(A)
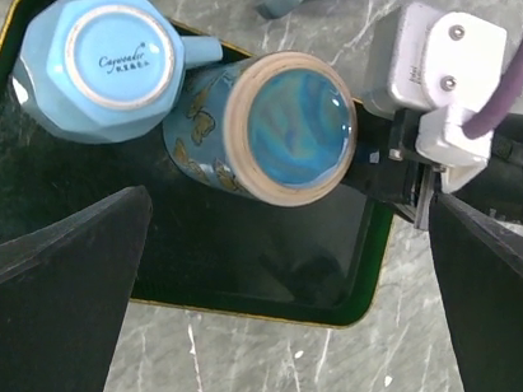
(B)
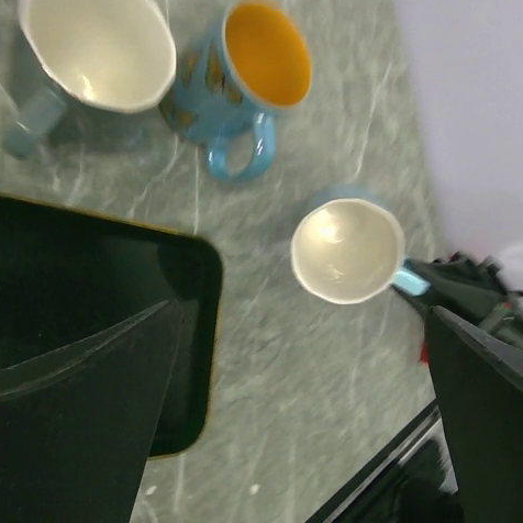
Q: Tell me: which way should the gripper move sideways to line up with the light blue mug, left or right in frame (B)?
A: Right.
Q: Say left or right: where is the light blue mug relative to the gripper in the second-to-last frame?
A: Left.
